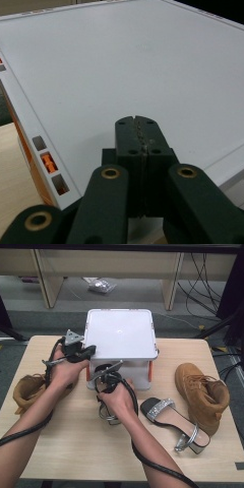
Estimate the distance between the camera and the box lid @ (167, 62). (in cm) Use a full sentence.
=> The distance between the lens and the box lid @ (167, 62) is 18.0 cm.
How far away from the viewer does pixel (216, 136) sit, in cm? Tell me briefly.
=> The z-distance from the camera to pixel (216, 136) is 12.2 cm.
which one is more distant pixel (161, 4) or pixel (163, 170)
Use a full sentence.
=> Seen from the camera, of pixel (161, 4) and pixel (163, 170) the further one is pixel (161, 4).
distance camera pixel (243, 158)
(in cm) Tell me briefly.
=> Pixel (243, 158) lies at roughly 10.0 cm from the camera.
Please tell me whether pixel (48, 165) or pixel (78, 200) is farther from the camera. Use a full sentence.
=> Comparing pixel (48, 165) with pixel (78, 200), the object at greater depth is pixel (48, 165).
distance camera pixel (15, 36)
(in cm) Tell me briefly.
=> Measured from the camera, pixel (15, 36) is 20.5 cm away.
